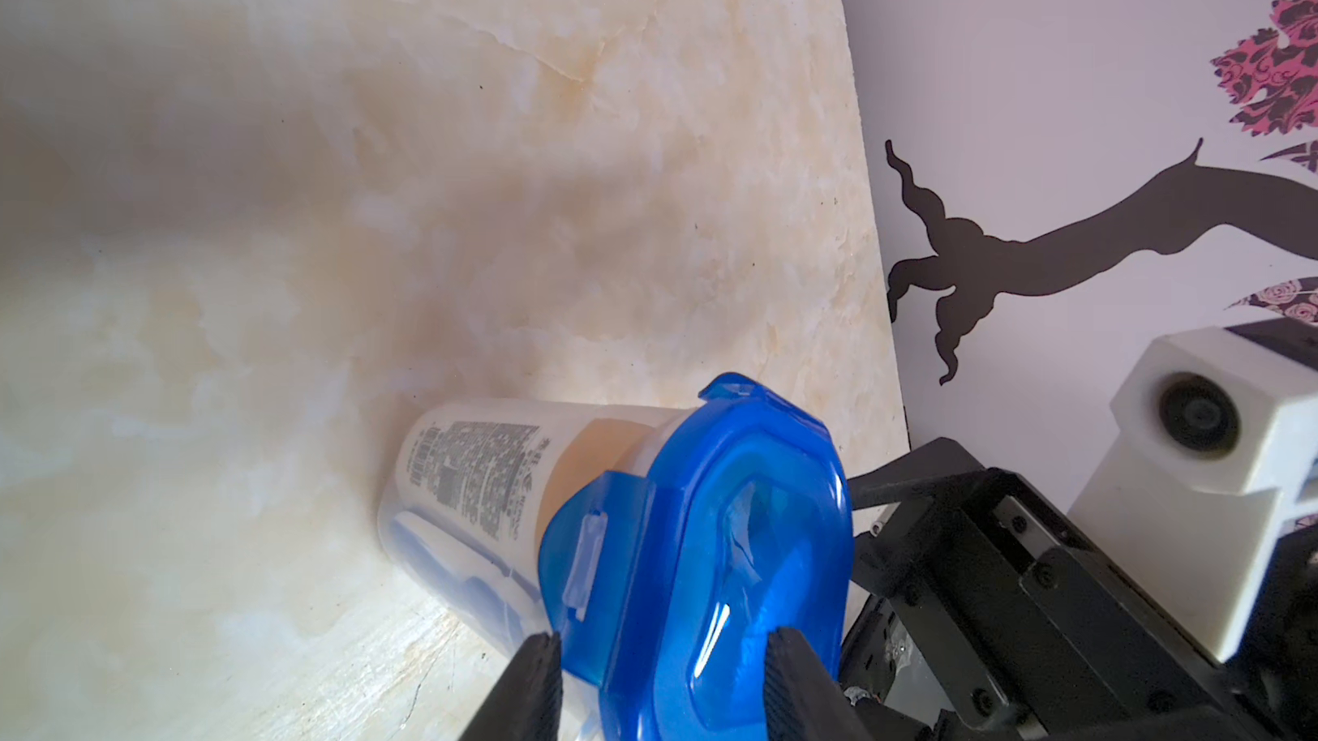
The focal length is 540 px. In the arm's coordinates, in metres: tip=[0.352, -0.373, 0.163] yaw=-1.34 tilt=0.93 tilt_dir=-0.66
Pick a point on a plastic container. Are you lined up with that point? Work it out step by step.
Plastic container: at (464, 571)
Spot straight below the gripper: (652, 661)
Error right in the image ≈ 0.003 m
Error up in the image ≈ -0.001 m
Image right, in the arm's axes = (cos(yaw), sin(yaw)) = (cos(-1.34), sin(-1.34)) = (0.229, -0.973)
Image up, in the arm's axes = (-sin(yaw), cos(yaw)) = (0.973, 0.229)
Move = error right · image right + error up · image up = 0.003 · (0.229, -0.973) + (-0.001) · (0.973, 0.229) = (0.000, -0.003) m
New position = tip + move = (0.352, -0.373) + (0.000, -0.003) = (0.352, -0.376) m
Length of the move = √(0.000² + (-0.003)²) = 0.003 m
Lined up (within 0.02 m)? 0.003 < 0.02, so yes
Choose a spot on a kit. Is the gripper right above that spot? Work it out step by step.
Kit: at (464, 470)
Spot straight below the gripper: (652, 661)
Error right in the image ≈ 0.006 m, ignoring height (the point only appears left of the landing spot because of the viewpoint)
Error up in the image ≈ 0.024 m
Image right, in the arm's axes = (cos(yaw), sin(yaw)) = (cos(-1.34), sin(-1.34)) = (0.229, -0.973)
Image up, in the arm's axes = (-sin(yaw), cos(yaw)) = (0.973, 0.229)
Move = error right · image right + error up · image up = 0.006 · (0.229, -0.973) + 0.024 · (0.973, 0.229) = (0.025, 0.000) m
New position = tip + move = (0.352, -0.373) + (0.025, 0.000) = (0.377, -0.373) m
Length of the move = √(0.025² + 0.000²) = 0.025 m
Lined up (within 0.02 m)? 0.025 ≥ 0.02, so no
